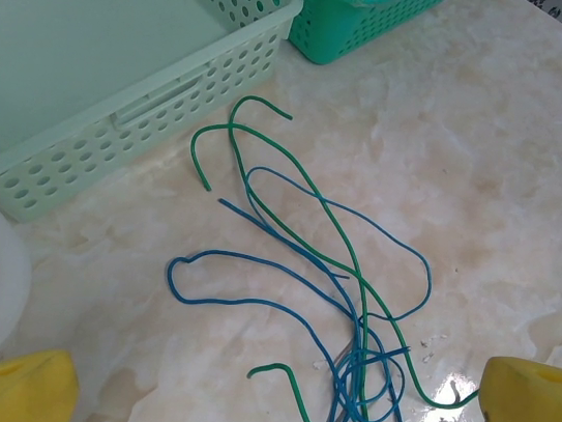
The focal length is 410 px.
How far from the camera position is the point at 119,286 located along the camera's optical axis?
0.886 feet

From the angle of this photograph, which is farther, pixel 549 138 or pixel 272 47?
pixel 549 138

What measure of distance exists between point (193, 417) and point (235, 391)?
0.030 m

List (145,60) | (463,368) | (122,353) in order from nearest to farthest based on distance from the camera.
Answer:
(122,353) < (463,368) < (145,60)

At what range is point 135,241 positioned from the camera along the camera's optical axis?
285 millimetres

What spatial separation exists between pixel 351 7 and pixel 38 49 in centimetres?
25.7

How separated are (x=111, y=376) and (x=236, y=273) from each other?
0.103m

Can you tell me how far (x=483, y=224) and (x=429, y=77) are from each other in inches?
6.20

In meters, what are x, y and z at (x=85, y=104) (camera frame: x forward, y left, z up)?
(0.323, 0.156, 0.085)

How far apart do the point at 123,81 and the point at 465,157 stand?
0.996 ft

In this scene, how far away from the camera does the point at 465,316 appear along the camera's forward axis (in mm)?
301

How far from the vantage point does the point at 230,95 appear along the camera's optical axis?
341 mm

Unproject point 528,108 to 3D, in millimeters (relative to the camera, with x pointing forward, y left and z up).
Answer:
(408, -246, 102)

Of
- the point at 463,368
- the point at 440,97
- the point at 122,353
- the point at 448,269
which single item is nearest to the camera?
the point at 122,353

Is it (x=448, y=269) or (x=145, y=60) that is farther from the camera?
(x=145, y=60)

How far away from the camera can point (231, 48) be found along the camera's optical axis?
27.0cm

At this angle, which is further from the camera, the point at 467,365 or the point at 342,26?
the point at 342,26

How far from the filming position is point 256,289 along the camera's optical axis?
0.285 m

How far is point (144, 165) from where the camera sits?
31.2 cm

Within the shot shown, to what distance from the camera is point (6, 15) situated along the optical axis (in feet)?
1.144

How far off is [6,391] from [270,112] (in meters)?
0.308

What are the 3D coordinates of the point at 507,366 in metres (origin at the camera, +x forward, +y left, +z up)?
(0.085, -0.048, -0.033)

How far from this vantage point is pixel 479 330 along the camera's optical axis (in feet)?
0.979
